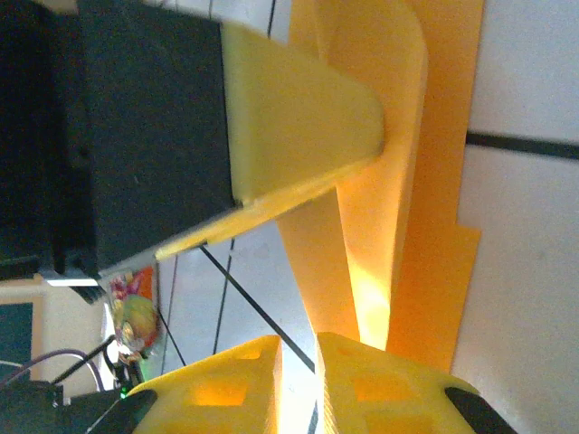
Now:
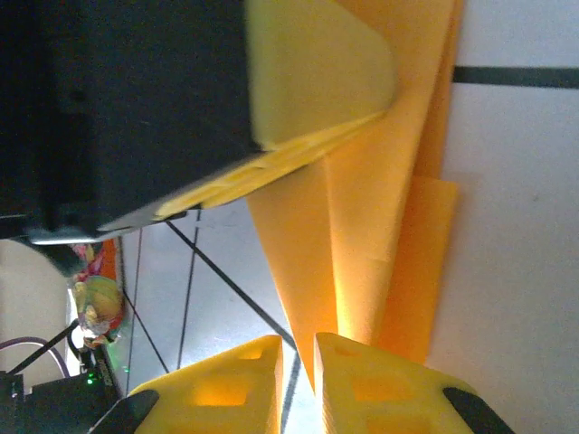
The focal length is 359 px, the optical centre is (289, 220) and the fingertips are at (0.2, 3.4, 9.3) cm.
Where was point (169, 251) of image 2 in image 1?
[203, 275]
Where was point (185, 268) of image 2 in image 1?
[217, 291]
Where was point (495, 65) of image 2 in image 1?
[503, 135]
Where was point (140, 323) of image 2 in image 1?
[173, 342]
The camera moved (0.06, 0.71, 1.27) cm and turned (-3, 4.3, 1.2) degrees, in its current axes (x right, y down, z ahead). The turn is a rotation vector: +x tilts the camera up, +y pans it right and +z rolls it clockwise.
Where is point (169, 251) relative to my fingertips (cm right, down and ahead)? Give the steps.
In image 1: (203, 275)
Lens distortion: small
With the camera's turn undone = (203, 275) rotated by (3, -4.3, -1.2) degrees = (176, 259)
Parallax in y = 259 - 251 = 8 px, too small to triangulate
Depth by eye ≈ 24.0 cm
Right of the camera = (x - centre x) × depth / focal length = (169 - 289) × 24.0 / 359 = -8.0 cm
Down from the camera = (y - centre y) × depth / focal length = (251 - 220) × 24.0 / 359 = 2.1 cm
From the fingertips = (right, down, depth) - fingertips = (-8.0, 2.1, 24.0) - (0.2, 3.4, 9.3) = (-8.2, -1.3, 14.7) cm
Between the fingers? no
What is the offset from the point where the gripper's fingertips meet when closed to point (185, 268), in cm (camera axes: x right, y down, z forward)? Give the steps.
In image 1: (217, 291)
Lens distortion: small
With the camera's turn undone = (217, 291) rotated by (3, -4.3, -1.2) degrees = (191, 275)
Parallax in y = 275 - 268 = 7 px, too small to triangulate
Depth by eye ≈ 22.0 cm
Right of the camera = (x - centre x) × depth / focal length = (185 - 289) × 22.0 / 359 = -6.4 cm
Down from the camera = (y - centre y) × depth / focal length = (268 - 220) × 22.0 / 359 = 2.9 cm
From the fingertips = (right, down, depth) - fingertips = (-6.4, 2.9, 22.0) - (0.2, 3.4, 9.3) = (-6.6, -0.5, 12.7) cm
Between the fingers? no
